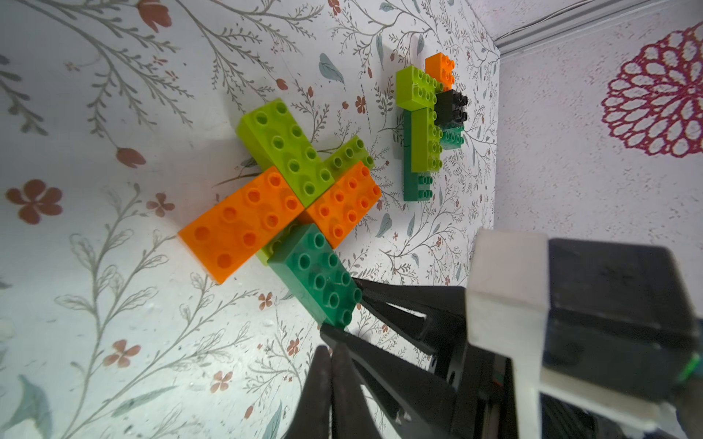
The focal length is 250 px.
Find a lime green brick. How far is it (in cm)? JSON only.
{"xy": [269, 131], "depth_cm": 14.6}
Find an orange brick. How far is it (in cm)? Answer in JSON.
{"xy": [242, 223], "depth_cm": 13.0}
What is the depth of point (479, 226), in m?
0.509
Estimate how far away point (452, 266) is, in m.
0.415
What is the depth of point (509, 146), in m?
0.619
